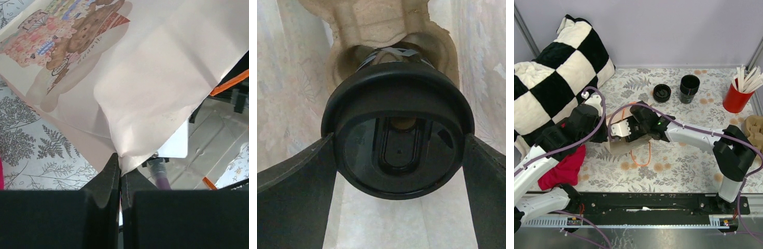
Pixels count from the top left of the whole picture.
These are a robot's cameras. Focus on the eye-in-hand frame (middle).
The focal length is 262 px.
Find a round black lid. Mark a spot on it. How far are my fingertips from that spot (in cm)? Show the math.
Where the fingertips would meet: pixel (399, 139), depth ≈ 14.9 cm
Round black lid: pixel (395, 89), depth ≈ 13.5 cm
Ahead = object depth − fingertip depth = 13.5 − 14.9 = -1.4 cm
Right of the fingertips ≈ -0.2 cm
Down from the fingertips ≈ -2.7 cm
Total distance = √(ahead² + right² + down²) = √((-1.4)² + (-0.2)² + (-2.7)²) = 3.0 cm
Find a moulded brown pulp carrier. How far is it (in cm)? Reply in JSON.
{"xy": [383, 7], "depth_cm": 21.7}
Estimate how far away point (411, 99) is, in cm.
12.9
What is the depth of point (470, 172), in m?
0.128
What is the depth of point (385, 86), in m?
0.137
